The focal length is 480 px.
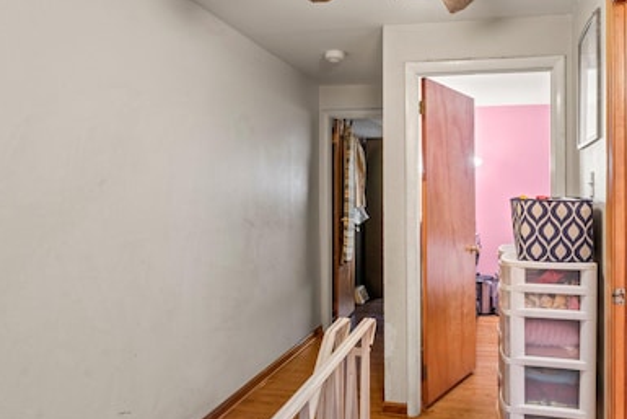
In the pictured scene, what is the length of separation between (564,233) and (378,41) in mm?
1756

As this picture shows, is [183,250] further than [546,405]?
Yes

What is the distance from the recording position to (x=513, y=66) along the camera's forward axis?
2.56 meters

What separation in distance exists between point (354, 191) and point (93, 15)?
3142 mm

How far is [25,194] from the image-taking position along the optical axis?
1.65m

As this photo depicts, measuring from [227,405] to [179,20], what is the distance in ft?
6.82

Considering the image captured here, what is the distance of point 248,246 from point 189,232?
644mm

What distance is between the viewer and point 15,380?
1.62 metres

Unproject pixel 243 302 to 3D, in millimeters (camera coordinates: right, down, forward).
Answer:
(-411, 570, 3052)

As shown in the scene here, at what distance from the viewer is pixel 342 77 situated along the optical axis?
4.09 m

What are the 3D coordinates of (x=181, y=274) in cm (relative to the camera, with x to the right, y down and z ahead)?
(-63, 32, 246)

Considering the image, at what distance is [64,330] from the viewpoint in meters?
1.80

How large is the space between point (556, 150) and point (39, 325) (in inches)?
97.2

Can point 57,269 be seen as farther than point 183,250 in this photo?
No

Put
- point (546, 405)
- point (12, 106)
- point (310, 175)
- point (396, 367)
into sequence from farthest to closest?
point (310, 175)
point (396, 367)
point (546, 405)
point (12, 106)

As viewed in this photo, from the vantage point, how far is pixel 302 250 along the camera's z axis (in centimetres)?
404

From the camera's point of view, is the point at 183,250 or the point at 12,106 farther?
the point at 183,250

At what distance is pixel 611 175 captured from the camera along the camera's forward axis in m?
1.62

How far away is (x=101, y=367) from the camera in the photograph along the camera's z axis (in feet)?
6.46

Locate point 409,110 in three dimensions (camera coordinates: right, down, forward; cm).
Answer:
(57, -58, 273)

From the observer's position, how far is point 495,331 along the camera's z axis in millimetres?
4306

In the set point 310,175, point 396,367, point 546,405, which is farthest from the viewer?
point 310,175

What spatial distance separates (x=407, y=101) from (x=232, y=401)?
2018mm
